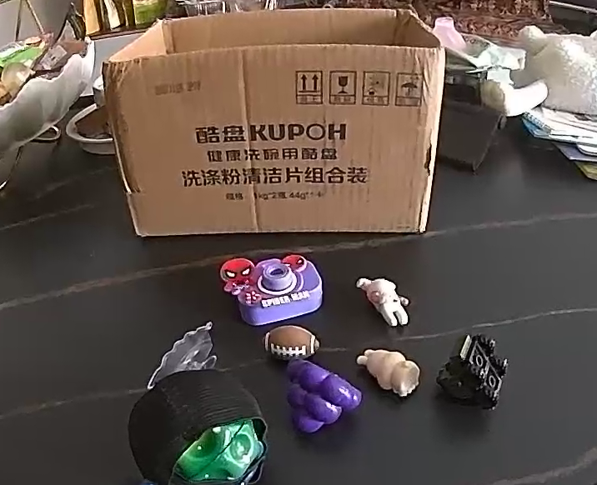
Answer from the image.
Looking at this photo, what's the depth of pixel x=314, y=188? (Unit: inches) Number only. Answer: 15.0
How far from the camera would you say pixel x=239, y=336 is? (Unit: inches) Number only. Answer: 12.5
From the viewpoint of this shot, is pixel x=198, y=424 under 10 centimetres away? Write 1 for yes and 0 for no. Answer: 0
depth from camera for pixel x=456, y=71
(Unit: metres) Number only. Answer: 0.528
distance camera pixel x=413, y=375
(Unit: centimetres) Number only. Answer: 26.5
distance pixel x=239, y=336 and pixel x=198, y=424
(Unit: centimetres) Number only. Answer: 12.6
